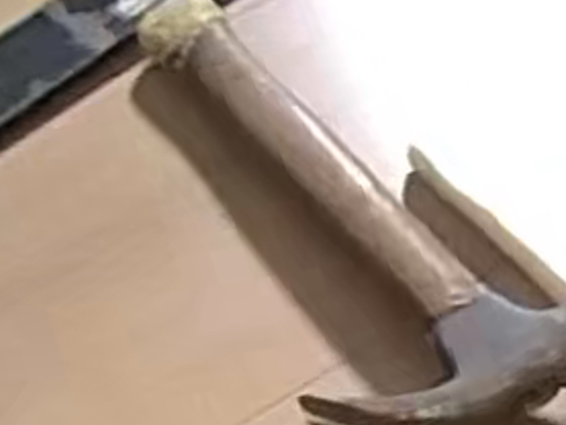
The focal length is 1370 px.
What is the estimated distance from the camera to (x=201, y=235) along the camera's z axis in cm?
64.0

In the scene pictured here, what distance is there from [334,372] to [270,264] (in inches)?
2.62

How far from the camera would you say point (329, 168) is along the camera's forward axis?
612 millimetres

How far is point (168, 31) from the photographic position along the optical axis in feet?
2.236

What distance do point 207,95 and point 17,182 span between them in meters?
0.100

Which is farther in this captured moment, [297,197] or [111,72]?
[111,72]

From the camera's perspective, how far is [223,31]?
66.3cm

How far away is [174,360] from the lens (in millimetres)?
603

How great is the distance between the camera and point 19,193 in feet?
2.164

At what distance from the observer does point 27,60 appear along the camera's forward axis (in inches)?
27.44

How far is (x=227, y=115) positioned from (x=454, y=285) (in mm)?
149

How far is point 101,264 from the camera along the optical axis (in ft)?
2.095

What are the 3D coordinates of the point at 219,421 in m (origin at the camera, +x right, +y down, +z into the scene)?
(-0.027, 0.089, 0.580)

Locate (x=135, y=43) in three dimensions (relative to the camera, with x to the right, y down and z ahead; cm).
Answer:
(-7.2, -8.3, 69.2)

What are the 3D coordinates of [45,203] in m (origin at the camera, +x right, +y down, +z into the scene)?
(-0.112, -0.004, 0.658)

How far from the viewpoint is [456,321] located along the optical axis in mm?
551

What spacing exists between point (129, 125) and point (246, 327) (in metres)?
0.128

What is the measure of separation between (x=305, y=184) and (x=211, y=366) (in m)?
0.092

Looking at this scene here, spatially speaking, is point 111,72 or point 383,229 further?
point 111,72

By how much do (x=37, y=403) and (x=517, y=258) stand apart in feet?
0.715
